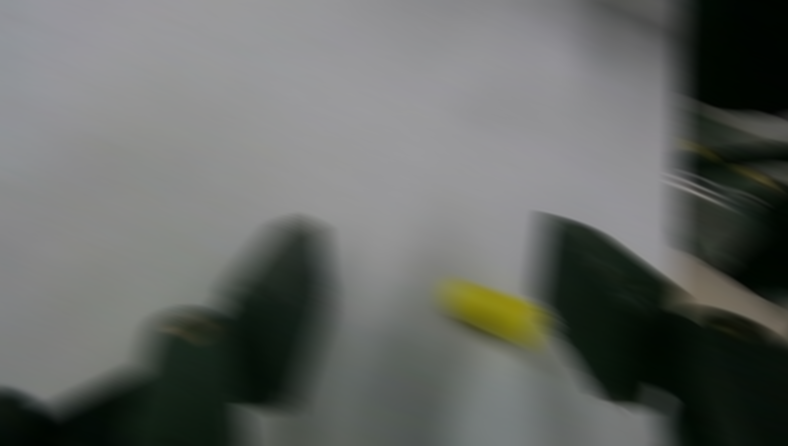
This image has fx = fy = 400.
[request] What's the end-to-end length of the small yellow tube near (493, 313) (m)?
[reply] around 0.025 meters
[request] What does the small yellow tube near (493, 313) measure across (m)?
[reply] around 0.012 meters
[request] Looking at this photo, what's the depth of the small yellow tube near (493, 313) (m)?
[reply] around 0.115 meters
